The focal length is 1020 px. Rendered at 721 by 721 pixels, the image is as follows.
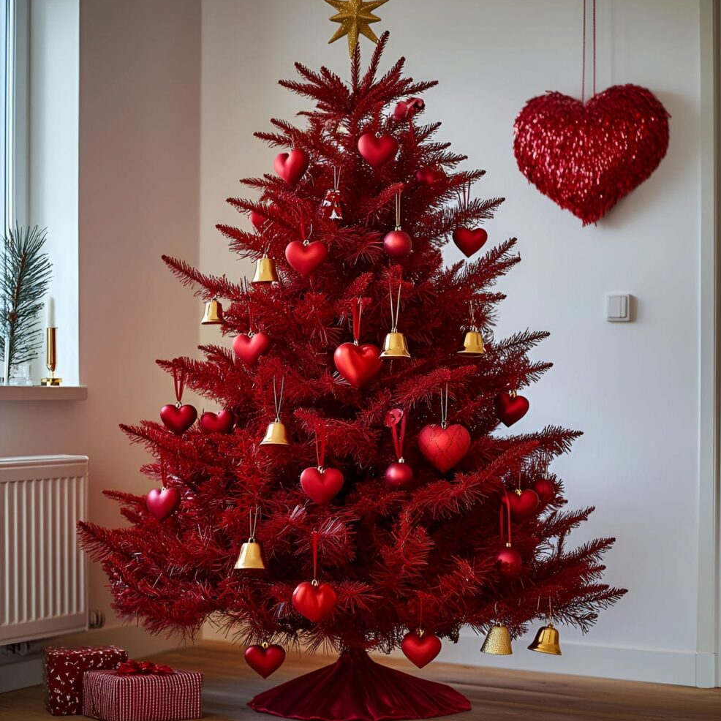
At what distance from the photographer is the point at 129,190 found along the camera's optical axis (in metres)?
3.30

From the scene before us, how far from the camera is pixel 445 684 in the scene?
9.34ft

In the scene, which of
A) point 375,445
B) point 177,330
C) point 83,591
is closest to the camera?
point 375,445

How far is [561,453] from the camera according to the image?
8.01 feet

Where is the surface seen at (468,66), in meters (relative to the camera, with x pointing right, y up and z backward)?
(0.34, 0.94, -3.26)

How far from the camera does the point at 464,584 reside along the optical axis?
83.3 inches

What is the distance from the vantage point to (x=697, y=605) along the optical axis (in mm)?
2899

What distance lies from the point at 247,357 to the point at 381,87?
712mm

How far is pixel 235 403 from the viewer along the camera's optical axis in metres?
2.38

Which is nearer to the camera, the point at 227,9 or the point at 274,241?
the point at 274,241

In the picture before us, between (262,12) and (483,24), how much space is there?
32.3 inches

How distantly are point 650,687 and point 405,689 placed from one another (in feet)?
2.59

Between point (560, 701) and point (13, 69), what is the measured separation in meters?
2.43

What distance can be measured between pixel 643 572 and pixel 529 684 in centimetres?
47

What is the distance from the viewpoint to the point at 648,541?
9.73 feet

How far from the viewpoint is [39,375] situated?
3082mm

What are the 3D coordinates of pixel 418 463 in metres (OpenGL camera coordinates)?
(0.13, -0.23, -2.29)

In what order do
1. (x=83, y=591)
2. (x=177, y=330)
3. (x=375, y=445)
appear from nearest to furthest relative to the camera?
1. (x=375, y=445)
2. (x=83, y=591)
3. (x=177, y=330)

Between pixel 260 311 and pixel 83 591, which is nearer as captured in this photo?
pixel 260 311

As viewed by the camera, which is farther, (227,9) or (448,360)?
(227,9)

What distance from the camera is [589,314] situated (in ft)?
10.1

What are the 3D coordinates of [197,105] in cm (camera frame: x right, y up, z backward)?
(-58, 91, -364)

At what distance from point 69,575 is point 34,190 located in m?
1.18
